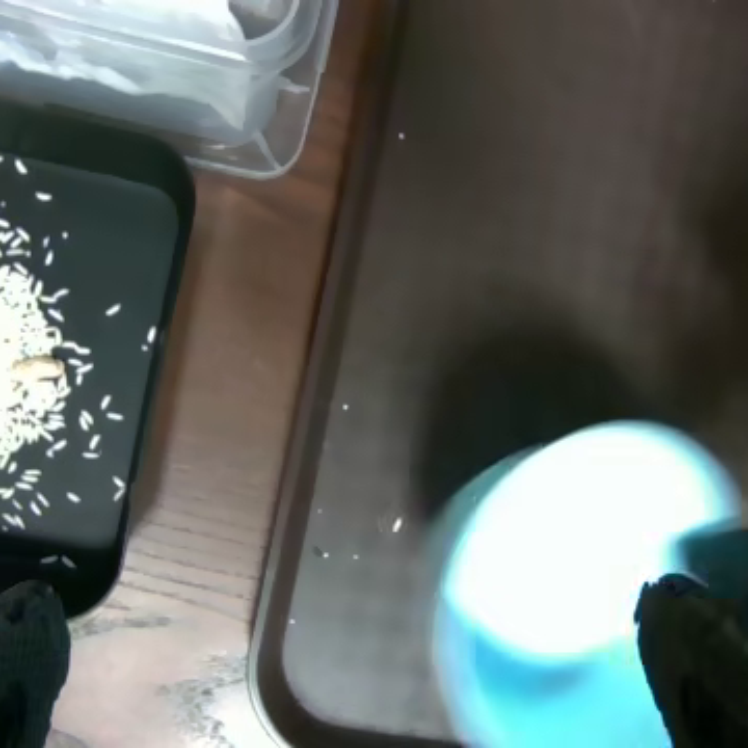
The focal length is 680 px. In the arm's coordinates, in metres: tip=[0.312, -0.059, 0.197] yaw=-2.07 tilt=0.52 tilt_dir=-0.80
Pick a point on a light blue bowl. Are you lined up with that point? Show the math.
Light blue bowl: at (566, 526)
Going straight down, the gripper lands at: (267, 470)
Gap right in the picture ~ 0.116 m
Gap up in the picture ~ -0.019 m
Picture right, in the arm's axes = (cos(yaw), sin(yaw)) = (cos(-2.07), sin(-2.07)) = (-0.479, -0.878)
Picture up, in the arm's axes = (-sin(yaw), cos(yaw)) = (0.878, -0.479)
Move = gap right * picture right + gap up * picture up = 0.116 * (-0.479, -0.878) + (-0.019) * (0.878, -0.479) = (-0.072, -0.093) m
Goal = tip + move = (0.312, -0.059) + (-0.072, -0.093) = (0.240, -0.152) m
Length of the move = sqrt((-0.072)**2 + (-0.093)**2) = 0.118 m
Lined up (within 0.02 m)? 0.118 >= 0.02, so no
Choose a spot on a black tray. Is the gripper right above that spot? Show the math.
Black tray: at (562, 281)
Going straight down, the gripper lands at: (267, 470)
Gap right in the picture ~ 0.136 m
Gap up in the picture ~ 0.088 m
Picture right, in the arm's axes = (cos(yaw), sin(yaw)) = (cos(-2.07), sin(-2.07)) = (-0.479, -0.878)
Picture up, in the arm's axes = (-sin(yaw), cos(yaw)) = (0.878, -0.479)
Move = gap right * picture right + gap up * picture up = 0.136 * (-0.479, -0.878) + 0.088 * (0.878, -0.479) = (0.012, -0.162) m
Goal = tip + move = (0.312, -0.059) + (0.012, -0.162) = (0.324, -0.221) m
Length of the move = sqrt(0.012**2 + (-0.162)**2) = 0.162 m
Lined up (within 0.02 m)? 0.162 >= 0.02, so no
